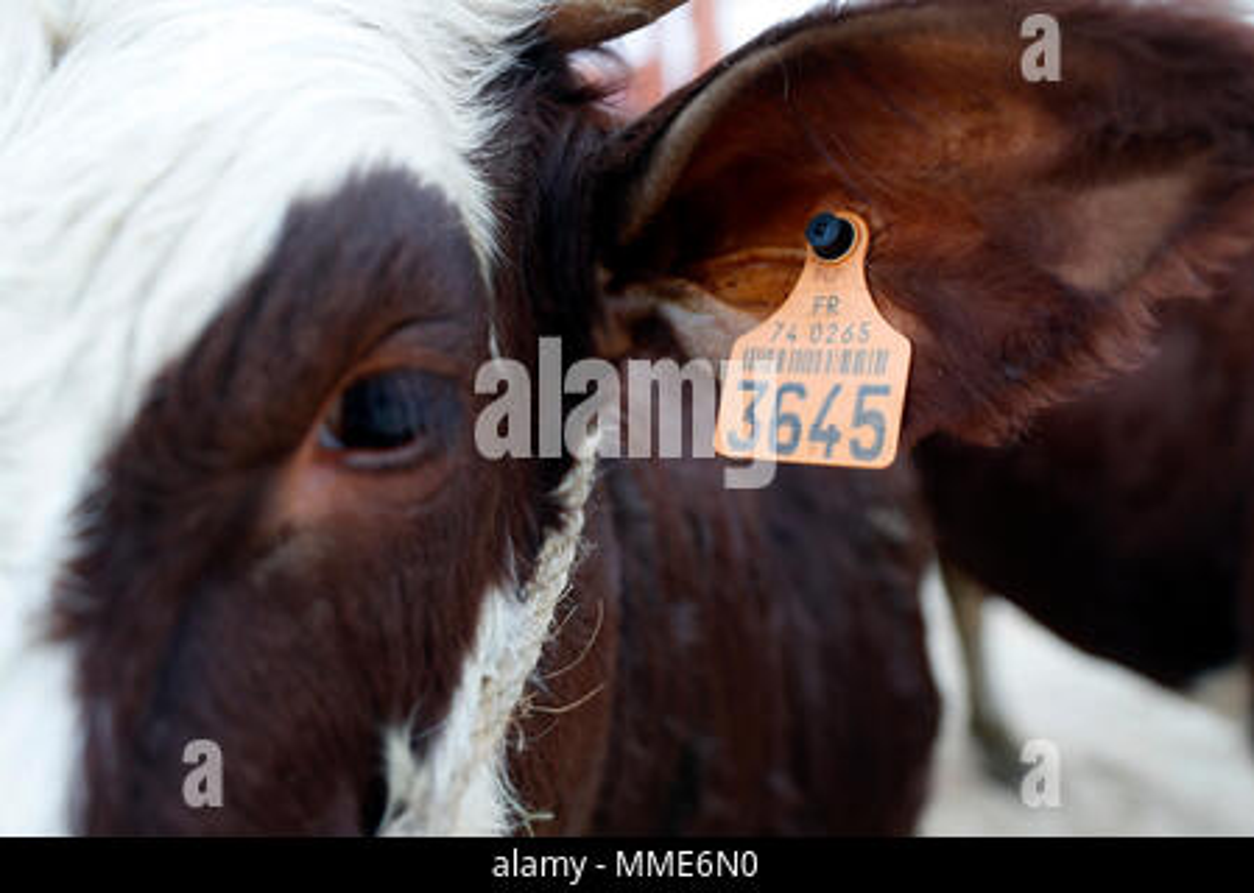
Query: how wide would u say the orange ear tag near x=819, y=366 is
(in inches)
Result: 1.9 inches.
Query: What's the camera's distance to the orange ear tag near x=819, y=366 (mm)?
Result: 571 millimeters.
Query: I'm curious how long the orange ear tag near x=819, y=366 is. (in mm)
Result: 70 millimeters.
